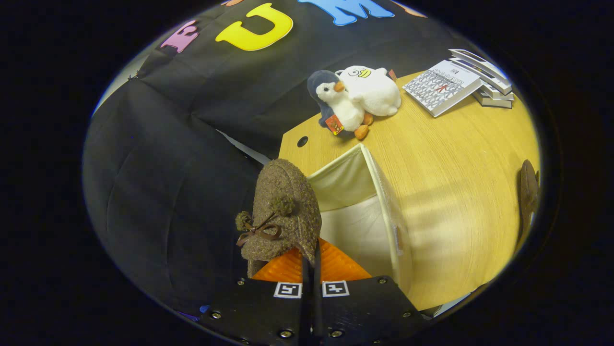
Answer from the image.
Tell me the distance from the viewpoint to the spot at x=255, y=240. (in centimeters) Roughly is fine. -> 12
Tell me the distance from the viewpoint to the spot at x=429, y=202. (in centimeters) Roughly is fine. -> 25
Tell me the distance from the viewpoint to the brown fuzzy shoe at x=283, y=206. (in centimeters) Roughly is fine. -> 13
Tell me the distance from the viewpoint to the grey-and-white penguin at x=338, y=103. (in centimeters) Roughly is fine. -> 36
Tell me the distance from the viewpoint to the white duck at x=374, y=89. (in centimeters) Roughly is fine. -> 32
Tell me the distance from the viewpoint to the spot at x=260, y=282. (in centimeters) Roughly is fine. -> 7
